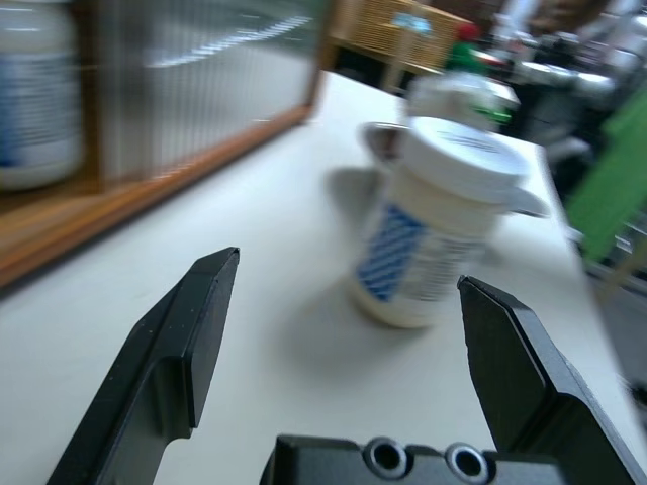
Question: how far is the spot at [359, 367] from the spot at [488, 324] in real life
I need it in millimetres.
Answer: About 128 mm apart.

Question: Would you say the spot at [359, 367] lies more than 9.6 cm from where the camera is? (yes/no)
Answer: yes

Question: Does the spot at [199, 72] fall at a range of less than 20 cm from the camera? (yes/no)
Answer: no

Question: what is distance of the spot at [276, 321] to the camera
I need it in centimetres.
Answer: I'd say 22.6 cm.

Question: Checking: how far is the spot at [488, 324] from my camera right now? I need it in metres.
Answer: Roughly 0.095 m from the viewpoint.

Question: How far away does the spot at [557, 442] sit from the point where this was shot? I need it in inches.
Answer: About 2.8 in.

